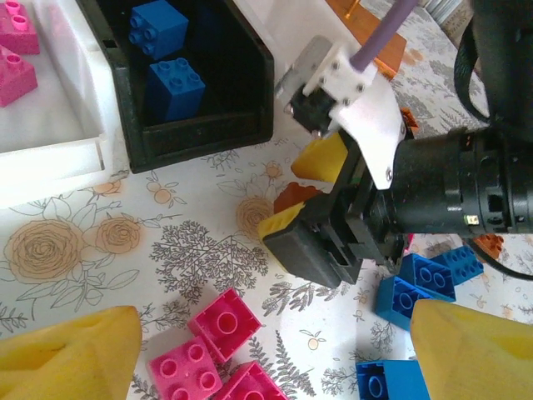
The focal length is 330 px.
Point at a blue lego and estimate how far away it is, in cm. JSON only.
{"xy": [175, 87], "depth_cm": 24.1}
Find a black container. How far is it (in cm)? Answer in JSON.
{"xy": [225, 50], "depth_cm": 27.8}
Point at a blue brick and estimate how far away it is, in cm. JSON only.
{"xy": [158, 31], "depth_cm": 27.7}
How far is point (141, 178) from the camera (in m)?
0.243
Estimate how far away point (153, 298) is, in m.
0.207
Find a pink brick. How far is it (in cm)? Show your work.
Location: (226, 324)
Edge pixels: (205, 343), (247, 308)
Span in pixels = sqrt((247 - 205)^2 + (343 - 308)^2) = 55 px
Physical span ≈ 3.3 cm
Distance from the camera = focal length * physical span / span in pixels = 330 * 3.3 / 55 = 19.8 cm
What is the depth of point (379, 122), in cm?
16.5
